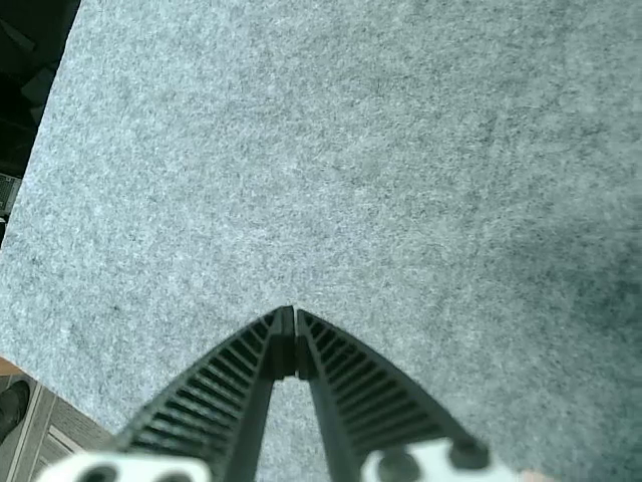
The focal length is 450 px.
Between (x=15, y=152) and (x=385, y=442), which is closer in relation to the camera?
(x=385, y=442)

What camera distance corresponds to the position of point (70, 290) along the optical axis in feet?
1.12

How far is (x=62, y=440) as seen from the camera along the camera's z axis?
1229mm

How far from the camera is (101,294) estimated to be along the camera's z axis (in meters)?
0.33

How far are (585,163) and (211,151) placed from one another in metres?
0.22

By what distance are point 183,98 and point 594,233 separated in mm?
268

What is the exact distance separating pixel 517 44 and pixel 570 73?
3.0 centimetres

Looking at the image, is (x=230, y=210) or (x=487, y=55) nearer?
(x=487, y=55)

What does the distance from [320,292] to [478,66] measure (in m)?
0.14

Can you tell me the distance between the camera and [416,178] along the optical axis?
0.777 ft

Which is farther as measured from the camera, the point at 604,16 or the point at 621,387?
the point at 604,16

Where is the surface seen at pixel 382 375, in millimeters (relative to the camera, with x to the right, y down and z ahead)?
(14, 29, 100)

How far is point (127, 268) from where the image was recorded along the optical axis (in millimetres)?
319

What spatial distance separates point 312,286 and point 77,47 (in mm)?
312

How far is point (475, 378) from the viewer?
0.683 feet

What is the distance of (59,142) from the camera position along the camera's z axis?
37.9cm

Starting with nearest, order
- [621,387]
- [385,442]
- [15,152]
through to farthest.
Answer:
[385,442]
[621,387]
[15,152]

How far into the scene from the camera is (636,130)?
0.645 ft

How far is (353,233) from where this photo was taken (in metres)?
0.25

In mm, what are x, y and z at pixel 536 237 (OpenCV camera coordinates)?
(99, -2, 207)

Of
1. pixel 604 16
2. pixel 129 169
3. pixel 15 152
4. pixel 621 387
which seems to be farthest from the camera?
pixel 15 152

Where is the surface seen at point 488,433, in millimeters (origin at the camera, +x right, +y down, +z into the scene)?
(75, 85, 201)

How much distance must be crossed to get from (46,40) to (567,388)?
81.6cm
